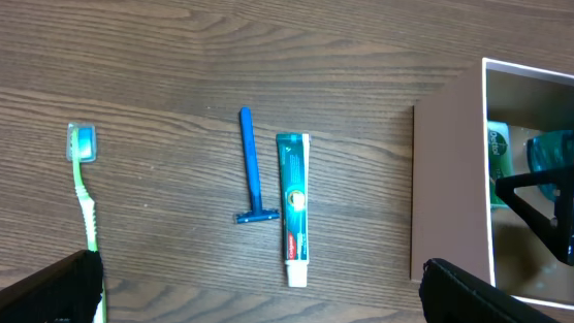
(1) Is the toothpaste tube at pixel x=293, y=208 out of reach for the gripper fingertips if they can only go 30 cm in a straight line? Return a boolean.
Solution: false
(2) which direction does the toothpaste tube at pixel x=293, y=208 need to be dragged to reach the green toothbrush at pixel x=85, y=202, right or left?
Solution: left
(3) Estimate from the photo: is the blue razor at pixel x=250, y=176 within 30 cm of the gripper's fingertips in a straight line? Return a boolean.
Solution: true
